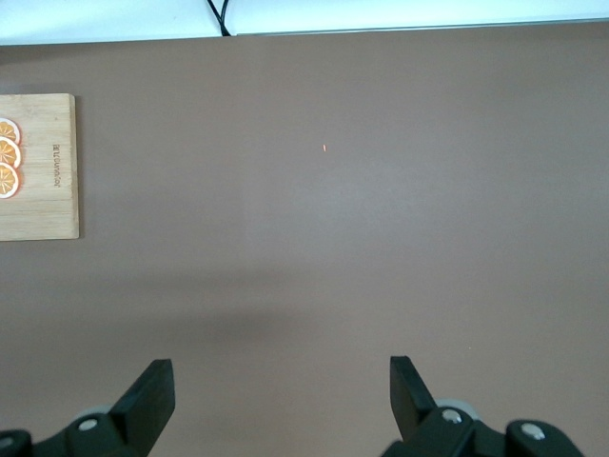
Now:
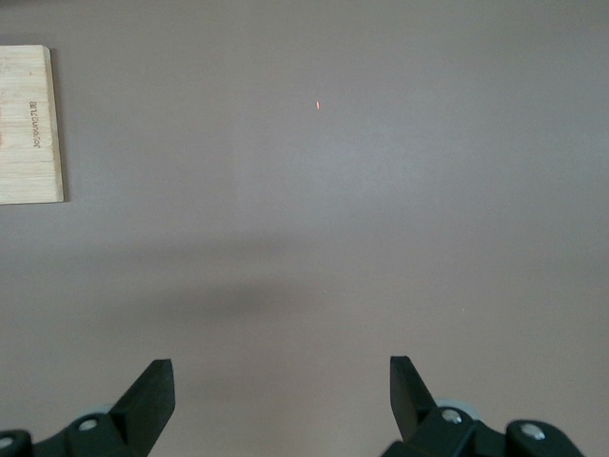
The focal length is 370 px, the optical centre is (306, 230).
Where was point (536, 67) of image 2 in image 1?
[531, 112]
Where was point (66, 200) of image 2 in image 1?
[81, 236]
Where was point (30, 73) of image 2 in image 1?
[56, 119]
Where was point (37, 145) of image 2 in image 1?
[57, 184]
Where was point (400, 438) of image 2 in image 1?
on the gripper
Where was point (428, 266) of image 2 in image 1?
[433, 303]
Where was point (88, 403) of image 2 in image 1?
hidden
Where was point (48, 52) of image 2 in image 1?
[73, 100]
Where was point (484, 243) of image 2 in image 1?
[488, 281]
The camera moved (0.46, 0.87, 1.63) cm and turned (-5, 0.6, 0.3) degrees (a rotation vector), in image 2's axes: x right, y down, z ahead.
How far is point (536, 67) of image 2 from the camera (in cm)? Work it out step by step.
In image 1: (531, 112)
Lens distortion: small
Corrected for the turn = (531, 112) rotated by (5, -0.6, -0.3) degrees = (532, 75)
Parallax in y = 75 - 67 = 8 px, too small to triangulate
Depth ~ 57.6 cm
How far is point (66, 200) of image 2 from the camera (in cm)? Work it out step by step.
In image 1: (81, 236)
Lens distortion: small
Corrected for the turn = (81, 236) rotated by (5, -0.6, -0.3) degrees = (75, 205)
Parallax in x = 75 - 66 = 9 px, too small to triangulate
Depth ~ 58.9 cm
